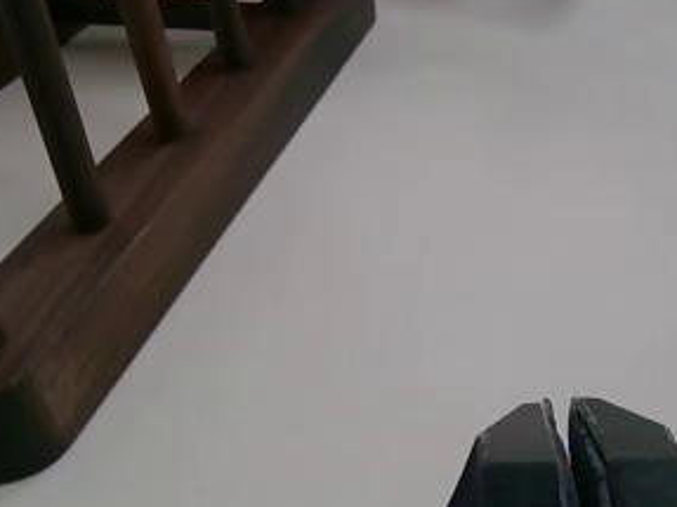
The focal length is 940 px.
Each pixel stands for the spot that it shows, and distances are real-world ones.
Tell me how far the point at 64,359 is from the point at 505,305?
86 millimetres

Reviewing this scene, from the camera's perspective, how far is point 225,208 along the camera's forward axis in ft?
0.75

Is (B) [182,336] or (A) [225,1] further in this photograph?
(A) [225,1]

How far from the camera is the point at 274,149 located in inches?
9.90

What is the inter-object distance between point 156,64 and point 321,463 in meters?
0.11

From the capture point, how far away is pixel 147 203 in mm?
211

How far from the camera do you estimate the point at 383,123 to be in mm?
263

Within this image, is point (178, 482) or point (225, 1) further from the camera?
point (225, 1)

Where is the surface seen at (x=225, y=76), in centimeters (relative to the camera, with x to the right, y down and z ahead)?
(-2.9, -4.7, 26.1)

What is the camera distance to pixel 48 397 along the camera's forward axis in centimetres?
16.8

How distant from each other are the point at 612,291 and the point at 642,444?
117mm

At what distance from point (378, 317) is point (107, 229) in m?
0.06

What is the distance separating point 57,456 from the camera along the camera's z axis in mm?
169

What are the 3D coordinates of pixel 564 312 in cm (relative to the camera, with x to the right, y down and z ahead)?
(4.6, 1.2, 18.5)

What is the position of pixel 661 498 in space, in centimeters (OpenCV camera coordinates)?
(2.5, 1.9, 6.9)

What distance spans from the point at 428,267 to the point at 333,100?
0.293 feet

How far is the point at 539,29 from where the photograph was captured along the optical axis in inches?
12.02

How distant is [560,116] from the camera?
0.838 ft

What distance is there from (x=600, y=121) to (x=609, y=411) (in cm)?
18.1

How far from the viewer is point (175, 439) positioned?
17.0cm
